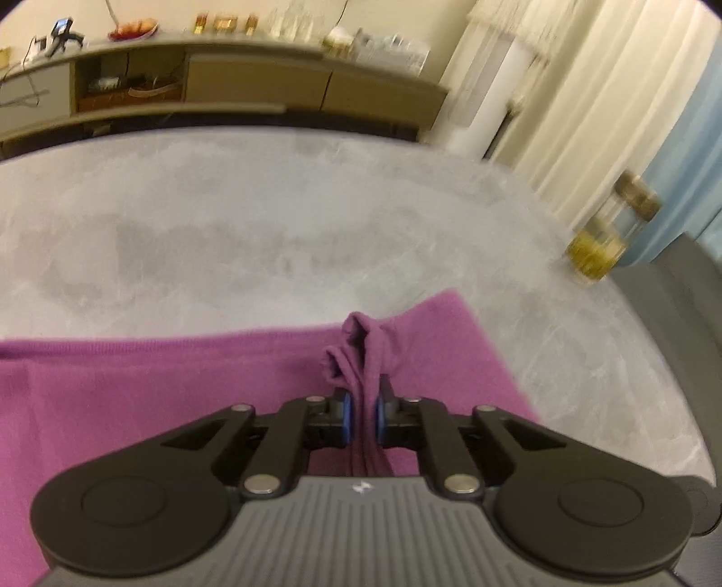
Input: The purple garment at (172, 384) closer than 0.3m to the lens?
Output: Yes.
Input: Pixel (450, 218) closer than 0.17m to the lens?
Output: No.
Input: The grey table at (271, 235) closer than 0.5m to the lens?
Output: Yes.
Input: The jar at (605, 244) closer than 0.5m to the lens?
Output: Yes.
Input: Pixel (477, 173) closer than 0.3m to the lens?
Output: No.
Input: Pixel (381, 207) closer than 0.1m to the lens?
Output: No.
